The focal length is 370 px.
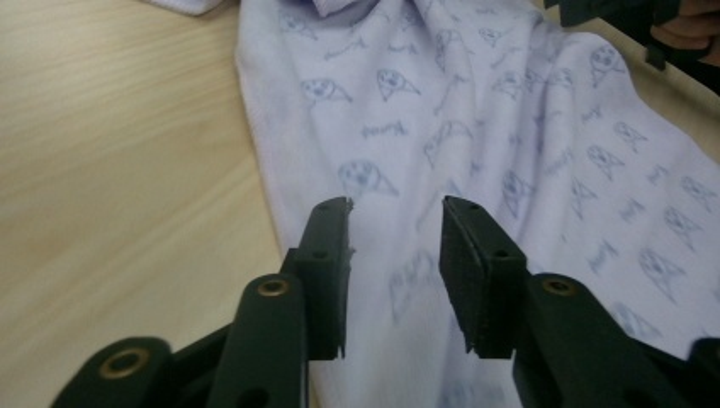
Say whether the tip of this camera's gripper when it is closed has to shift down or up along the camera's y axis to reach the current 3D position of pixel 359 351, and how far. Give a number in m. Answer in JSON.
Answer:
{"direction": "down", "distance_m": 0.039}

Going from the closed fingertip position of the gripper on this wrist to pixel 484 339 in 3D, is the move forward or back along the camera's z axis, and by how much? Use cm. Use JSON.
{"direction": "back", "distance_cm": 3.8}

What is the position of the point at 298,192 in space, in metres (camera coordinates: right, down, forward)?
(-0.025, -0.005, 0.149)

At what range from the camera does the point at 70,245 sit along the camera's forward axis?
0.409 feet

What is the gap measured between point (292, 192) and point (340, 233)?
7.3 cm

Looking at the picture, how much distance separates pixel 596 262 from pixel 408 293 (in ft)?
0.354

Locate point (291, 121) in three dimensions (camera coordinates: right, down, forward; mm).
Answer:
(-29, -35, 157)

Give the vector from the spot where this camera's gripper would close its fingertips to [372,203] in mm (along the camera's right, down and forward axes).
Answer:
(-4, -8, 48)

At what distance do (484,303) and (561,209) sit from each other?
13.2 cm

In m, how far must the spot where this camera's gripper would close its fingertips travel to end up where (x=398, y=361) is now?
0.041

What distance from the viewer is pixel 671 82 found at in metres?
0.367

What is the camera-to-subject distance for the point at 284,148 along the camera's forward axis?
15.1cm

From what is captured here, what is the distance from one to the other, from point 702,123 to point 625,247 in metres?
0.249

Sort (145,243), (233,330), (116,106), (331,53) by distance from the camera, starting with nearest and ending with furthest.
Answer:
(233,330)
(145,243)
(116,106)
(331,53)

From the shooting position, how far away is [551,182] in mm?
189

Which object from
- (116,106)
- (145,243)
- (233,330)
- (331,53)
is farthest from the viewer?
(331,53)

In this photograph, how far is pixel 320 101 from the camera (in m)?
0.176

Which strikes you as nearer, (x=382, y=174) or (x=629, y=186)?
(x=382, y=174)

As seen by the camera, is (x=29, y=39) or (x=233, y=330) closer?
(x=233, y=330)

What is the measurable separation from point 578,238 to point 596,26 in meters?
0.327

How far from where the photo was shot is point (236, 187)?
0.512 feet

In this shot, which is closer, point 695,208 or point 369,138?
point 369,138

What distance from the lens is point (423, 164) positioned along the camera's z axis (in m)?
0.176

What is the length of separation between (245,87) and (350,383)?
5.56 inches

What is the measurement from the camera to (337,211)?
0.092 metres

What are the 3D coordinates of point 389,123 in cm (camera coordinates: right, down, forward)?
(1.5, -4.1, 18.6)

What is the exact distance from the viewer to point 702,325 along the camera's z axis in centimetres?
17.6
